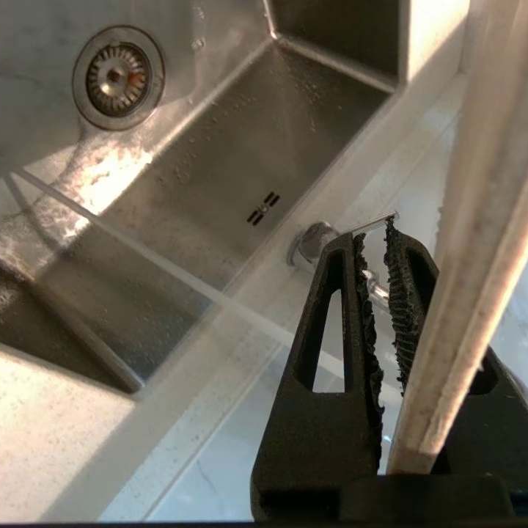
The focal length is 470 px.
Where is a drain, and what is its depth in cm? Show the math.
Location: (119, 64)
Opposite edges: (73, 78), (163, 78)
Apparent size = 163 − 73 = 90 px
True size ≈ 10.6 cm
Depth = focal length × true size ÷ apparent size = 470 × 10.6 ÷ 90 = 55.4 cm
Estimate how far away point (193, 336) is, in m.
0.520
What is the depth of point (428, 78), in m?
0.677
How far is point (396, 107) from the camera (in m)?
0.635
